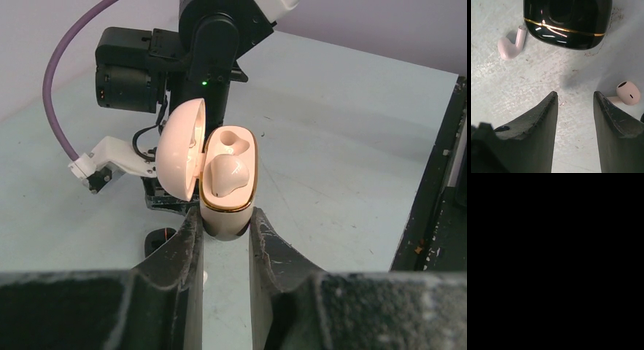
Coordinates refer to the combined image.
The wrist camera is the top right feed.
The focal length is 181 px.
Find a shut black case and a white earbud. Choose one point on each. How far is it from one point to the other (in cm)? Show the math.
Shut black case: pixel (568, 8), depth ≈ 9.9 cm
White earbud: pixel (510, 46), depth ≈ 13.9 cm
Offset across the image ≈ 4.8 cm
Depth offset = 13.9 - 9.9 = 4.0 cm
Straight-line distance = √(offset across the image² + depth offset²) = √(4.8² + 4.0²) = 6.2 cm
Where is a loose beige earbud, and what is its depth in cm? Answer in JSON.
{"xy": [628, 93], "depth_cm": 14.1}
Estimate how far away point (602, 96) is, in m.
0.125
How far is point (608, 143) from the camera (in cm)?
7.9
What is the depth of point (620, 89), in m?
0.142
